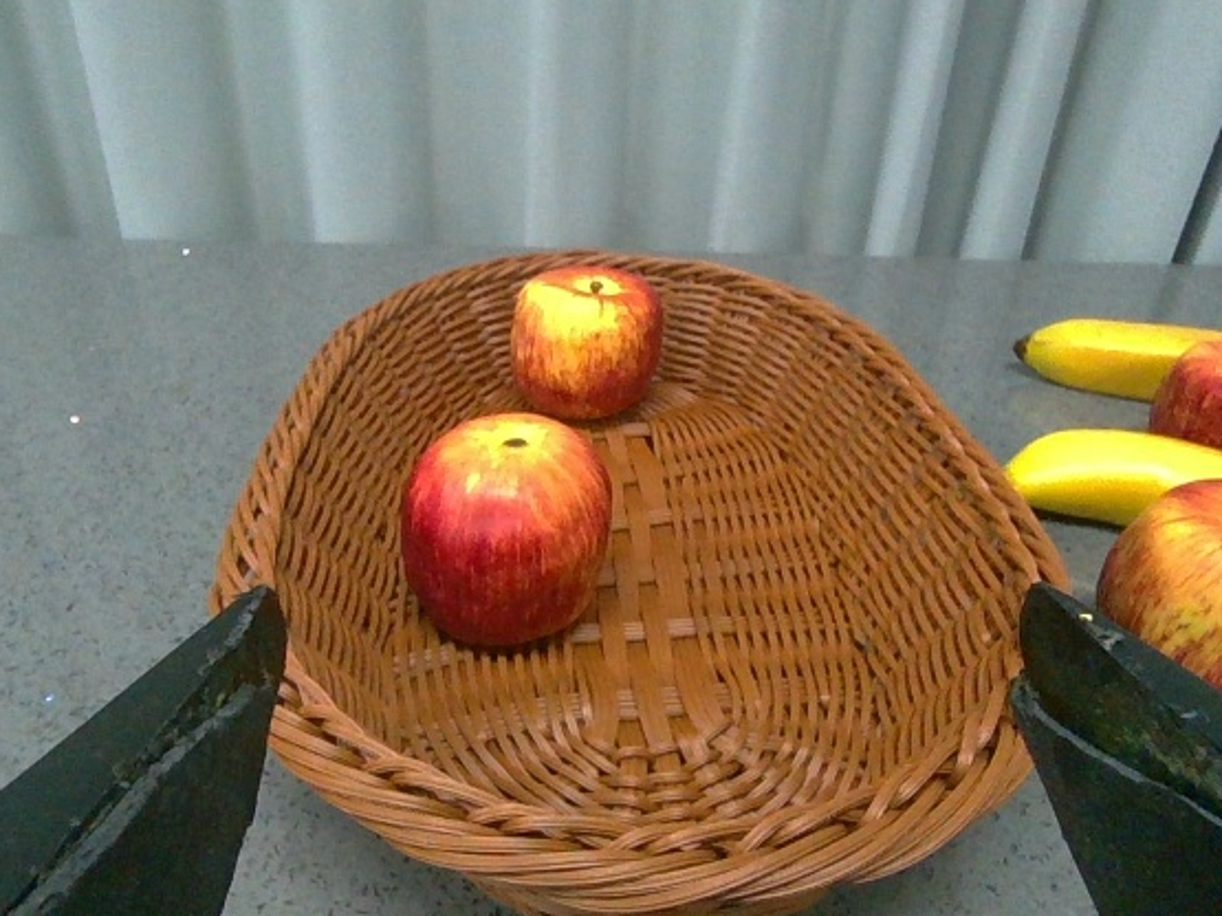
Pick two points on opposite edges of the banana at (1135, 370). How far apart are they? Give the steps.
True span ~ 4.0 cm
Opposite edges: (1133, 397), (1140, 322)
Span in pixels = sqrt((1140 - 1133)**2 + (397 - 322)**2) = 75 px
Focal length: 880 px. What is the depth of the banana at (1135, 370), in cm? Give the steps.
Distance from the camera = focal length * true span / span in pixels = 880 * 4.0 / 75 = 46.9 cm
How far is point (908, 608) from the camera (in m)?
0.278
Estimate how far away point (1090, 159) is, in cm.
65.3
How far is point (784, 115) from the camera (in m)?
0.637
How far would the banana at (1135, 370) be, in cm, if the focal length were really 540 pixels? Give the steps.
Distance from the camera = focal length * true span / span in pixels = 540 * 4.0 / 75 = 28.8 cm
